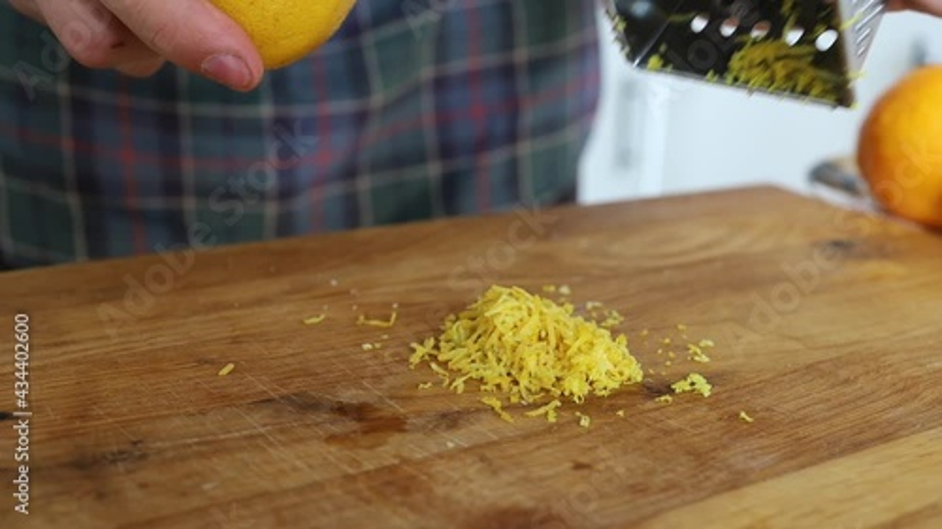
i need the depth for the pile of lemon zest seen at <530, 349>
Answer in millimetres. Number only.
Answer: 562
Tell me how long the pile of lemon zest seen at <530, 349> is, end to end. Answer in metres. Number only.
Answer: 0.075
